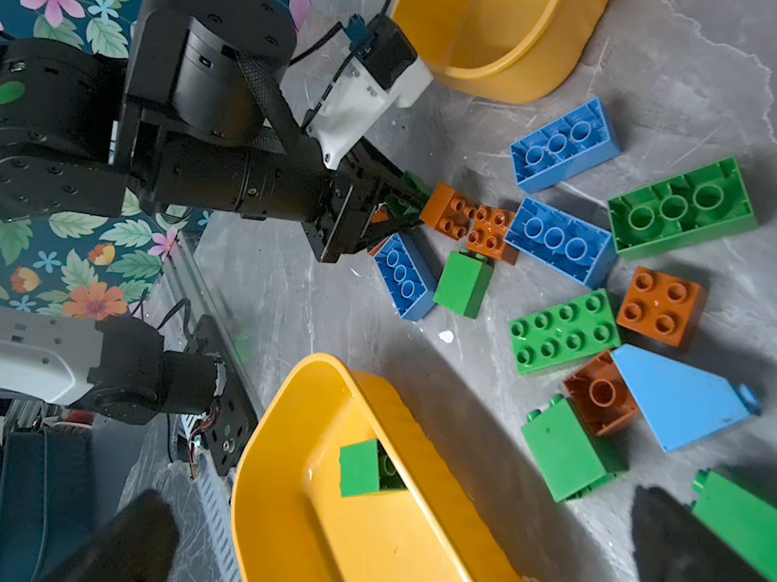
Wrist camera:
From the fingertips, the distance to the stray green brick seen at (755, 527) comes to 7.0 inches.
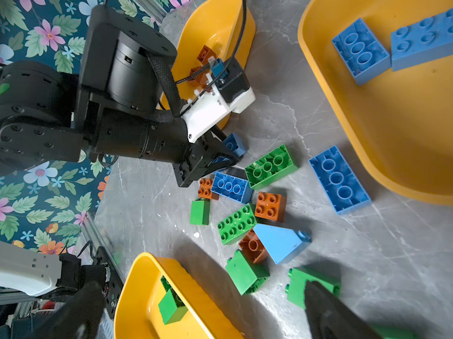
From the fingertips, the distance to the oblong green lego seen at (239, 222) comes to 7.7 inches.
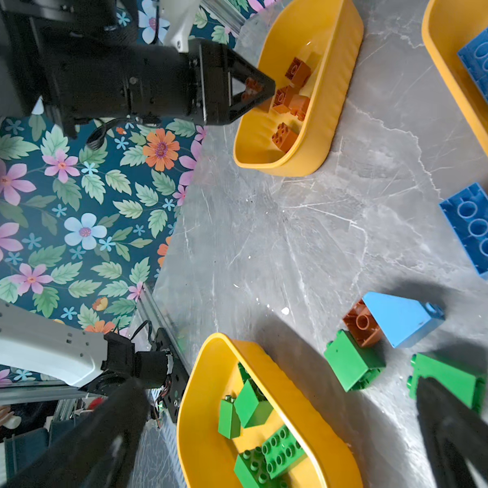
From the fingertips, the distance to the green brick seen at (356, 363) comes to 6.9 inches.
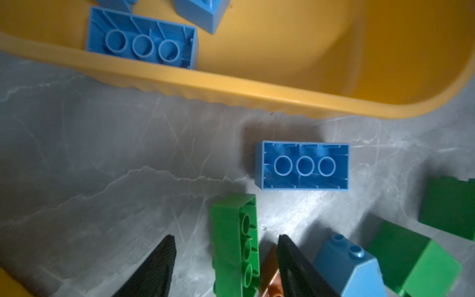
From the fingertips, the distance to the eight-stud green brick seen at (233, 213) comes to 0.6 inches.
